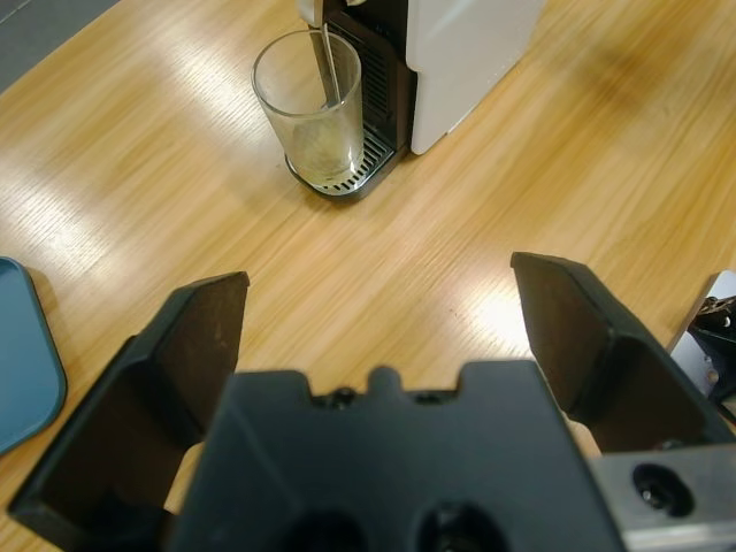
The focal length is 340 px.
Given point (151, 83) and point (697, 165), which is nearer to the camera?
point (697, 165)

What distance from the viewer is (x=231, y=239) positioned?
0.314 metres

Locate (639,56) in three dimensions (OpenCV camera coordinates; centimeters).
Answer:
(28.5, -26.0, 35.8)

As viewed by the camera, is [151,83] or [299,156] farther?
[151,83]

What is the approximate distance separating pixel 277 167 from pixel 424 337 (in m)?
0.215

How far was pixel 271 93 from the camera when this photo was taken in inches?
9.70

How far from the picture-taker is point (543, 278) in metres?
0.105

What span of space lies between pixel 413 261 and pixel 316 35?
179 millimetres

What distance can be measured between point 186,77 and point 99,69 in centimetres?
10.5

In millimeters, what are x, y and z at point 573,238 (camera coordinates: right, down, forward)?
(178, -54, 307)

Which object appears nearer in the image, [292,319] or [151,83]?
[292,319]

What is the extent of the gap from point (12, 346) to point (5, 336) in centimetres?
1.3

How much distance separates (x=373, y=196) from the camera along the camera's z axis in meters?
0.322

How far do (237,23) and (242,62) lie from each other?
0.189 feet

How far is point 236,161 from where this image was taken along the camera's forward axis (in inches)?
13.14

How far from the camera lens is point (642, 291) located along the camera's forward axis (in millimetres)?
294

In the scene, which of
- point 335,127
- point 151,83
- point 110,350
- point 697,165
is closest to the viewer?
point 335,127

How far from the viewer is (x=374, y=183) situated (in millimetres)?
309

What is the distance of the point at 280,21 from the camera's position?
0.378 m

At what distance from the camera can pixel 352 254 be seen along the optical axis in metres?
0.308

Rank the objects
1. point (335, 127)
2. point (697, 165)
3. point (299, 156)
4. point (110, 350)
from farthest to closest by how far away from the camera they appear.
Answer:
1. point (697, 165)
2. point (110, 350)
3. point (299, 156)
4. point (335, 127)

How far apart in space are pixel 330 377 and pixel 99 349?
0.201 meters

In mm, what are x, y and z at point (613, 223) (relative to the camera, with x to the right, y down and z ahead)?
(217, -68, 310)
